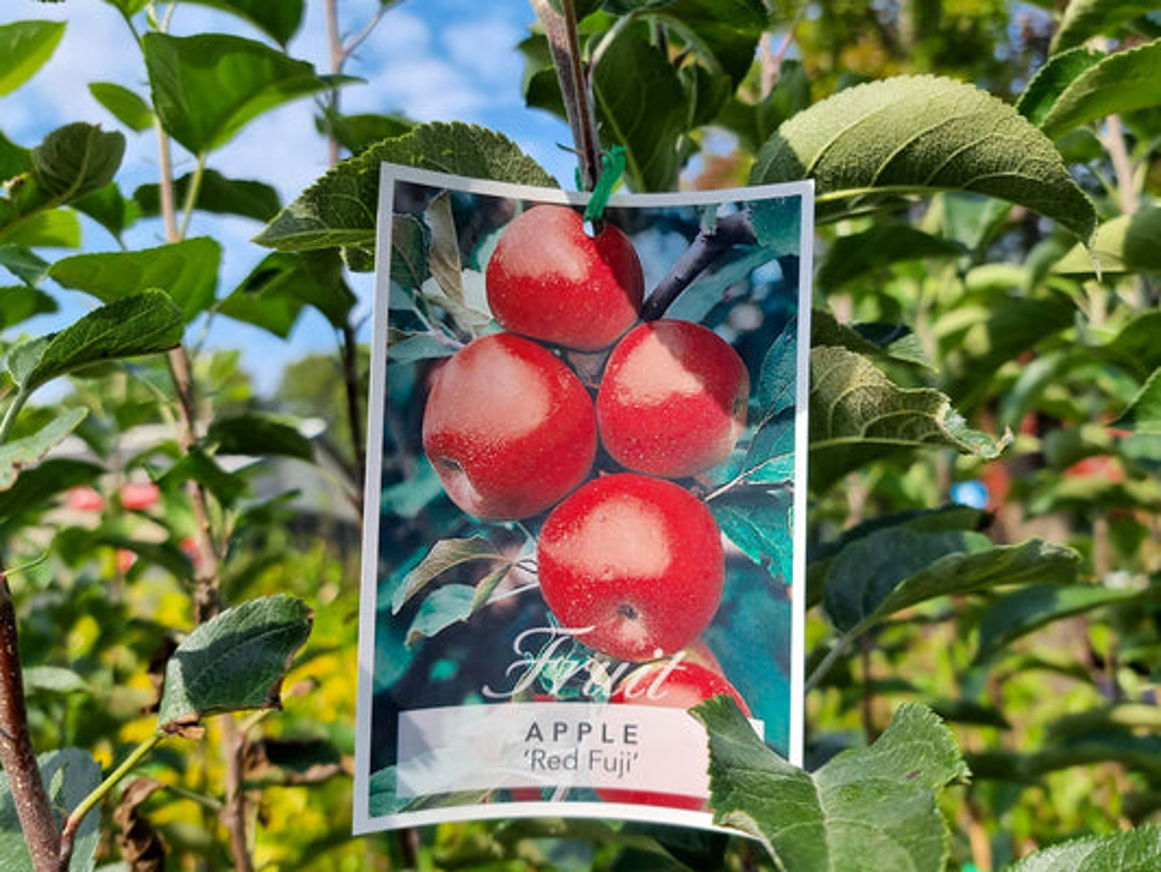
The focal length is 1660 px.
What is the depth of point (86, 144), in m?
0.387
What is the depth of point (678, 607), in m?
0.346
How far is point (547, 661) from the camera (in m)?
0.349
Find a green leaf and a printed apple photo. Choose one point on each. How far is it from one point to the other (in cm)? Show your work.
Green leaf: pixel (924, 151), depth ≈ 35.3 cm
Printed apple photo: pixel (578, 500), depth ≈ 35.1 cm
Offset across the image ≈ 10.4 cm
Depth offset = 35.3 - 35.1 = 0.2 cm
Total distance = √(offset across the image² + depth offset²) = √(10.4² + 0.2²) = 10.4 cm
